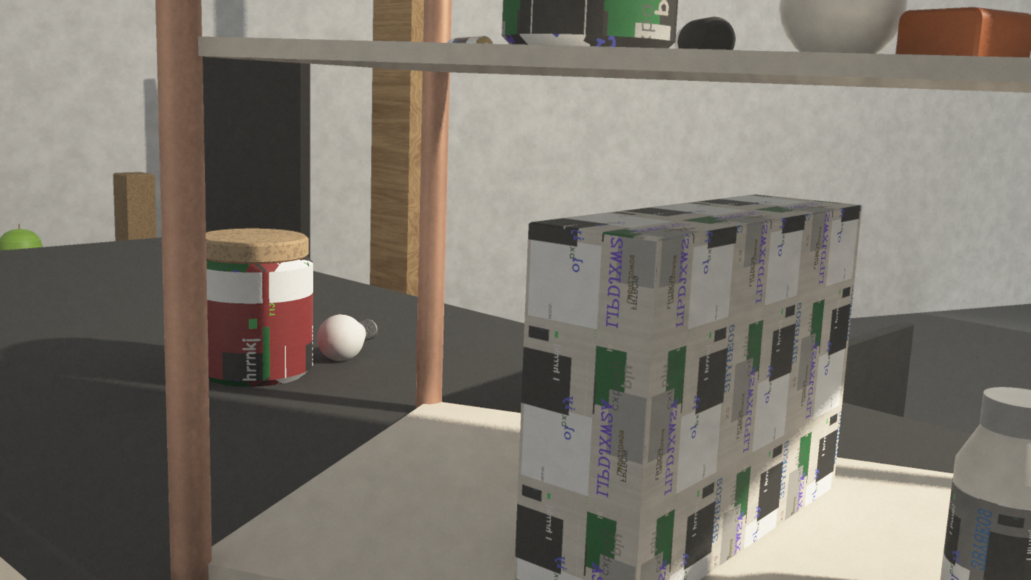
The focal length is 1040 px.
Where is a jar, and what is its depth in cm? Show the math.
Pixel: (258, 306)
Endpoints: (259, 229), (259, 386)
Apparent span = 386 - 229 = 157 px
True span: about 11.6 cm
Distance from the camera = focal length * true span / apparent span = 1040 * 11.6 / 157 = 76.8 cm
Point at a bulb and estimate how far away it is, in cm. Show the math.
Pixel: (344, 336)
Endpoints: (323, 353), (357, 321)
Apparent span = sqrt((357 - 323)^2 + (353 - 321)^2) = 47 px
True span: about 3.6 cm
Distance from the camera = focal length * true span / apparent span = 1040 * 3.6 / 47 = 79.7 cm
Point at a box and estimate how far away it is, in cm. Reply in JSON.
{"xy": [679, 382], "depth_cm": 42.3}
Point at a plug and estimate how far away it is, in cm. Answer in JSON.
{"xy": [706, 34], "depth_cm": 50.6}
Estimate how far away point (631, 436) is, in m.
0.412
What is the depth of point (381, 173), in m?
2.722
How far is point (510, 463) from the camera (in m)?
0.603
